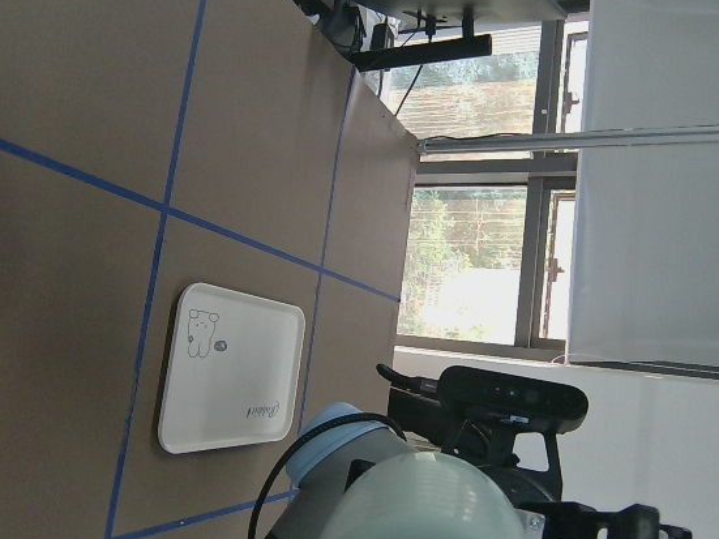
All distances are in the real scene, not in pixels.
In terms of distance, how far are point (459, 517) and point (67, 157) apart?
0.611m

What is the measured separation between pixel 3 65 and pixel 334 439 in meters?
0.455

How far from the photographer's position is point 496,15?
1153 millimetres

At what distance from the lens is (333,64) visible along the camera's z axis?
3.645ft

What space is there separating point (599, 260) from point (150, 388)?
2.027 meters

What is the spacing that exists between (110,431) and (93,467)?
4.2 cm

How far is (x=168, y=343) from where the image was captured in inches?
30.34

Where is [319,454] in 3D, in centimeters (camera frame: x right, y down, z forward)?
(-2.9, 13.5, 43.7)

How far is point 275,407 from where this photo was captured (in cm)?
99.3

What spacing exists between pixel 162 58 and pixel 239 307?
0.349 metres

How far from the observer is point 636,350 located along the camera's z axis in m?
2.243

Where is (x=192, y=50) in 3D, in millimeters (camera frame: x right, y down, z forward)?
(-213, -280, 787)

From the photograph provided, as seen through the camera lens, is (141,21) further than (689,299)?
No

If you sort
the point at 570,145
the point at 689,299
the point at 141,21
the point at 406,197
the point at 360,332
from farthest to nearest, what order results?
the point at 689,299 → the point at 406,197 → the point at 570,145 → the point at 360,332 → the point at 141,21

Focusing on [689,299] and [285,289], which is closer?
[285,289]

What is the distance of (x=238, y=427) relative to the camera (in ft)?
2.959

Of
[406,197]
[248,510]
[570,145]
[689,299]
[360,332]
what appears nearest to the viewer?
[248,510]

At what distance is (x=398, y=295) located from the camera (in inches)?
56.97

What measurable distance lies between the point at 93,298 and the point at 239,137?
1.076 ft

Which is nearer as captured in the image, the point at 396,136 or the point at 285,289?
the point at 285,289

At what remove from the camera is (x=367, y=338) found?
130.3 cm

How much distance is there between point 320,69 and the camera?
3.509ft

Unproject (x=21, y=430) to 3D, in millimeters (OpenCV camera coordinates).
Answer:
(-331, 158, 597)
